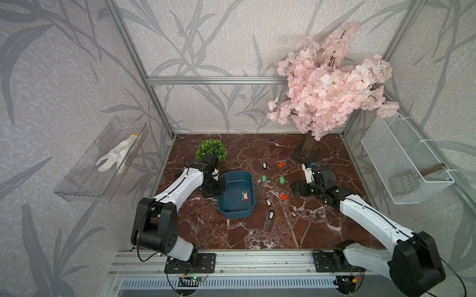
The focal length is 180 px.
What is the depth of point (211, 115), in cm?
116.4
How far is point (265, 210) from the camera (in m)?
0.897
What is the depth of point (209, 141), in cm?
99.9
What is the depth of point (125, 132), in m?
0.830
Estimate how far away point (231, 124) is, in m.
1.223
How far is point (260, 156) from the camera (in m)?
1.121
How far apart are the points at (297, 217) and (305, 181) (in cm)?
22.2
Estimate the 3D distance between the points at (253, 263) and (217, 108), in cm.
84.3
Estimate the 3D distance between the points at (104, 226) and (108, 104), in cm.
48.3
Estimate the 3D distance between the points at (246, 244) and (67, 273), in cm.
59.9
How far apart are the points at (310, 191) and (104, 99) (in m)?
0.894
